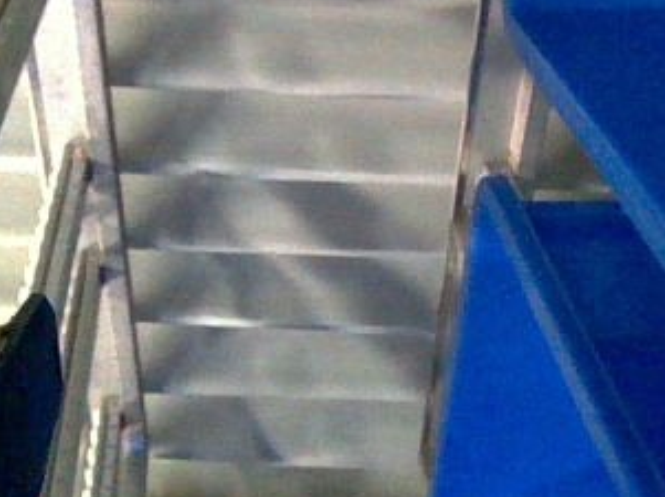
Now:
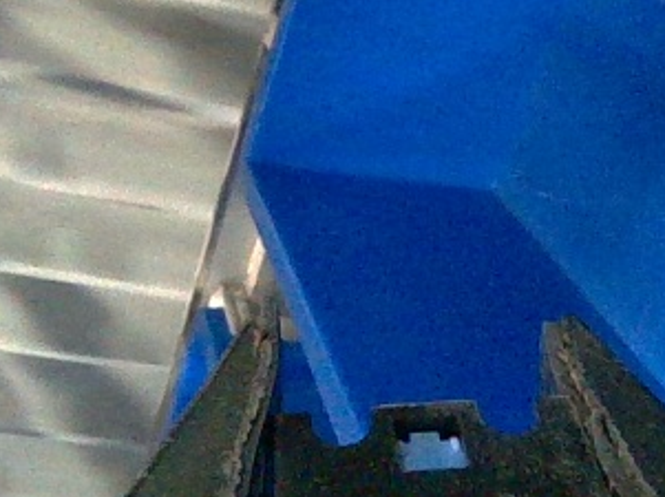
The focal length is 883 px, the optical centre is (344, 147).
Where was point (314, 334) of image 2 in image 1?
[634, 185]
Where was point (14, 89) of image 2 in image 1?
[254, 1]
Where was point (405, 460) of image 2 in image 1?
on the gripper
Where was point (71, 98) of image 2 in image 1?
[308, 0]
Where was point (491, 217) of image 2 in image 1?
out of view
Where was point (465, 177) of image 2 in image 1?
out of view
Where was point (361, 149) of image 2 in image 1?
out of view
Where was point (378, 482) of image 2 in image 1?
on the gripper
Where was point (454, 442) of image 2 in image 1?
on the gripper
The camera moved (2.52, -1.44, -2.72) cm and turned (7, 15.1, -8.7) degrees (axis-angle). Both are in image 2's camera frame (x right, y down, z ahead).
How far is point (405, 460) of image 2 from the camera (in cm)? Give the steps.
In image 1: it moves with the camera, so can't triangulate
Estimated depth ≈ 7.9 cm
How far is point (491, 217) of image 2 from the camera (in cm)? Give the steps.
In image 1: out of view, so can't triangulate
Estimated depth ≈ 52.7 cm
